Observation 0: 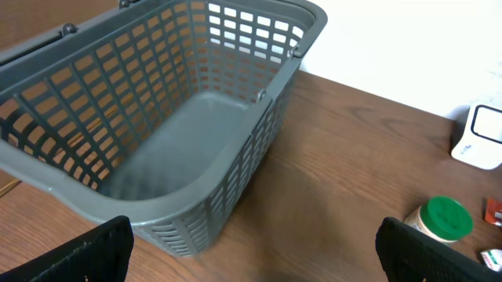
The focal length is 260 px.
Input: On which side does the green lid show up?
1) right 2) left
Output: 1
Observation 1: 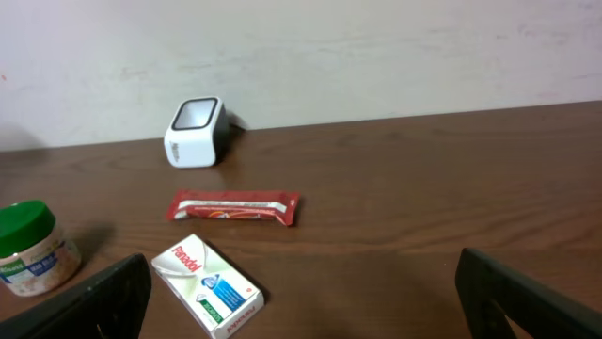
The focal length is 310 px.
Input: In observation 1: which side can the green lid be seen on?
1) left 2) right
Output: 1
